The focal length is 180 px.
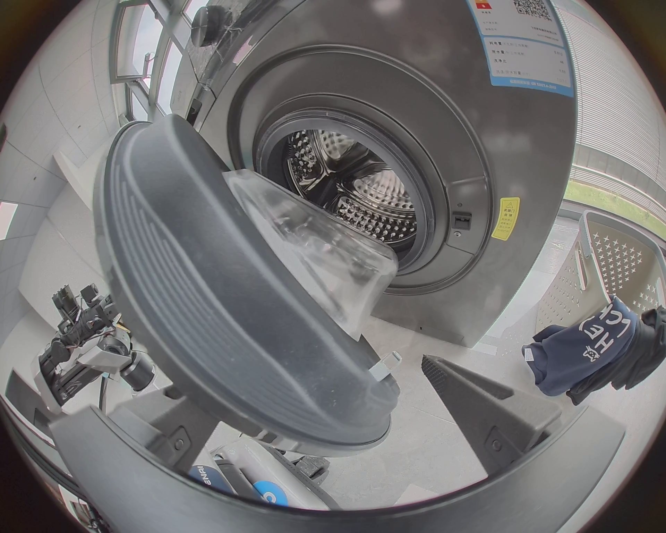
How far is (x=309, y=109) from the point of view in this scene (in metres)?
0.16

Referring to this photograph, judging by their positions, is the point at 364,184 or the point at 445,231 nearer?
the point at 445,231

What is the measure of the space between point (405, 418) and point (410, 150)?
0.61m

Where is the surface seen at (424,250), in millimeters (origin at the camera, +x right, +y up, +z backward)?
(133, 23, -247)

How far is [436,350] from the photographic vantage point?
0.48 meters

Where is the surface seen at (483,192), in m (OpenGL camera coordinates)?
(0.142, 0.070, -0.133)

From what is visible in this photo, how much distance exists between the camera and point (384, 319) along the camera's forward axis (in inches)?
23.80

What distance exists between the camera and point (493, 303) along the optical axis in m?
0.24

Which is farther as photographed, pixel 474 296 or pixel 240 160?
pixel 240 160

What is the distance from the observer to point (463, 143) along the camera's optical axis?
11.2 centimetres

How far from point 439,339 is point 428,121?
1.900 feet

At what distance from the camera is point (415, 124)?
123 mm

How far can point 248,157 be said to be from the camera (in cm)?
27.5

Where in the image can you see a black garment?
[648, 346]

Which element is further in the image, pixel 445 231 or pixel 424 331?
pixel 424 331

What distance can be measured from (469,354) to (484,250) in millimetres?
438

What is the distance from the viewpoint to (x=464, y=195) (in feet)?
0.49

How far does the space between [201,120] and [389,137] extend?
1.122 ft
